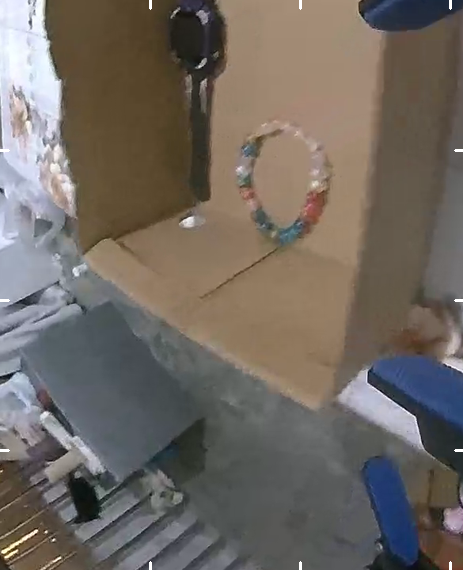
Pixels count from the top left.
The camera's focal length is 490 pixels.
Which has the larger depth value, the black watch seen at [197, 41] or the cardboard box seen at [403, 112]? The black watch.
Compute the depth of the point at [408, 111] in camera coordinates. 16.2 cm.
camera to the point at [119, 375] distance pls 163.5 cm.
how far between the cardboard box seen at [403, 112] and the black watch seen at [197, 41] 19.2 cm.
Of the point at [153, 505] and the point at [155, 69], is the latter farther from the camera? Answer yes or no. No.
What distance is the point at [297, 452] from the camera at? 139.0 cm.
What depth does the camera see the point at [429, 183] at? 22.2 cm.
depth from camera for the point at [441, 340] 30.0 cm.
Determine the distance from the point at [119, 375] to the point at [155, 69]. 143.2 cm.
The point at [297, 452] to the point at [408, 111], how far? 135.8 cm.
